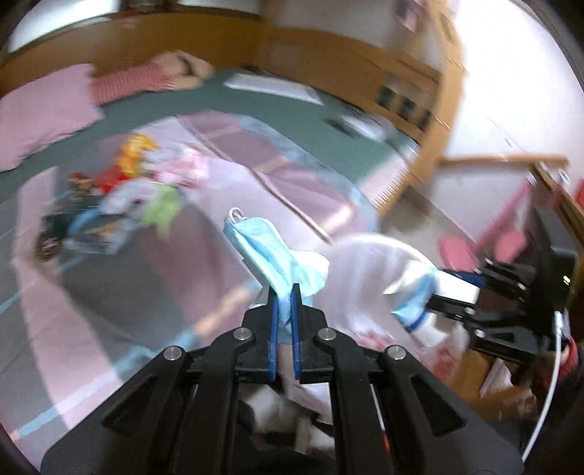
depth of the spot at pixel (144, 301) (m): 0.24
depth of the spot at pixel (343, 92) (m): 1.15
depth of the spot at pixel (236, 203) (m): 0.39
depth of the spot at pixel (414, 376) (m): 0.05
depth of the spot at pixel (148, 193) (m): 0.27
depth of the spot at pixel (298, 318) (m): 0.09
